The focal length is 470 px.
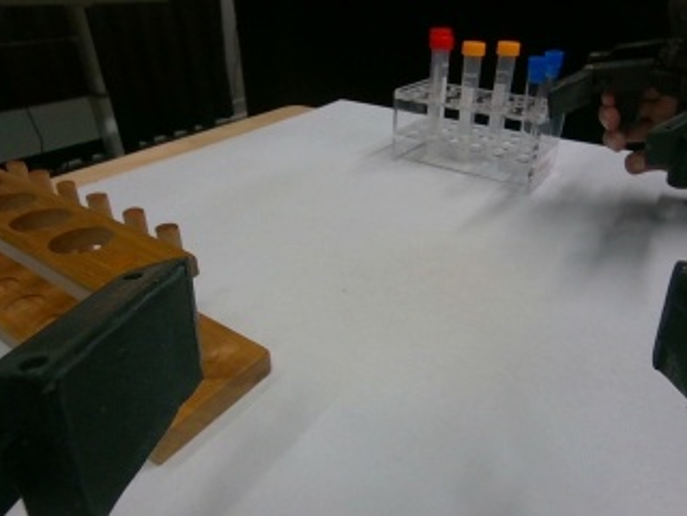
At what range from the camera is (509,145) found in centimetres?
47.0

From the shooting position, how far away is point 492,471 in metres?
0.190

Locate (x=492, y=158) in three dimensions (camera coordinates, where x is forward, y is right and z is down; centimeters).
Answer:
(48.1, 15.8, -10.6)

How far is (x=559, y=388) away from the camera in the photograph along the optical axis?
0.743 ft

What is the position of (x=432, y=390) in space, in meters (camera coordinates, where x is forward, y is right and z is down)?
(0.229, 0.045, 0.066)

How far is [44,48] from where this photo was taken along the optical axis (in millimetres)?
1808

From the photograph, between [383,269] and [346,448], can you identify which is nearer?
[346,448]

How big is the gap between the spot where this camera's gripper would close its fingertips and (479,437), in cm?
12.5

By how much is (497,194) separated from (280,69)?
47.91 inches

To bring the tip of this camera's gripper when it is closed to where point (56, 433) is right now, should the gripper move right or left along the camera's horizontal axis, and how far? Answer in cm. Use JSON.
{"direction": "left", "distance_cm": 5.2}

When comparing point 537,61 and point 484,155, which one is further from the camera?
point 484,155

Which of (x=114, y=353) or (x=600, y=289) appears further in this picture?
(x=600, y=289)

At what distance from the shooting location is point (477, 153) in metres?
0.492

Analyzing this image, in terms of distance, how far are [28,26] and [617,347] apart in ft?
7.047

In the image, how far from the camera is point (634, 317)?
0.272 m

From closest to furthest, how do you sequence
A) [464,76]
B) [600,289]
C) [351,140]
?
1. [600,289]
2. [464,76]
3. [351,140]

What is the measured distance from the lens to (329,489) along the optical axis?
18.7 cm

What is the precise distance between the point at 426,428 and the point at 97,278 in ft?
0.483

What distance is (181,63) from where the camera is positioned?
7.934 ft

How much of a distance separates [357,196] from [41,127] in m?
1.620

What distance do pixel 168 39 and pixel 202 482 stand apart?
8.341ft

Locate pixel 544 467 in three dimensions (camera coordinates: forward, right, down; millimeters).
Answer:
(190, 85, 89)

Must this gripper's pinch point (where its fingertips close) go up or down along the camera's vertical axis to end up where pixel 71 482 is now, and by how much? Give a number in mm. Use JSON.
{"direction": "down", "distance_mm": 20}

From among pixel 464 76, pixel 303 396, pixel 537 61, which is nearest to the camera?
pixel 303 396

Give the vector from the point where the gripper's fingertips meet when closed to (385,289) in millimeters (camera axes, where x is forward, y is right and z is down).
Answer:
(191, 9, 13)

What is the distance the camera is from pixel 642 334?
25.8cm

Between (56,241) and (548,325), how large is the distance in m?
0.251
